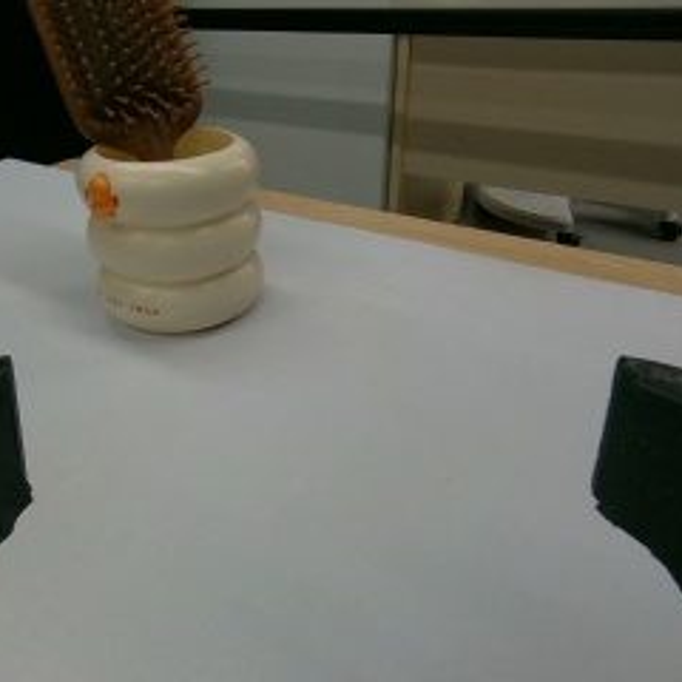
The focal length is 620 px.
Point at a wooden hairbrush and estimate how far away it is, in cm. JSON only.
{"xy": [120, 52], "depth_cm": 33.0}
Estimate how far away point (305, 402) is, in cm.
30.1
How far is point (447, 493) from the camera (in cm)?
24.6
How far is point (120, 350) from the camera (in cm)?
34.9
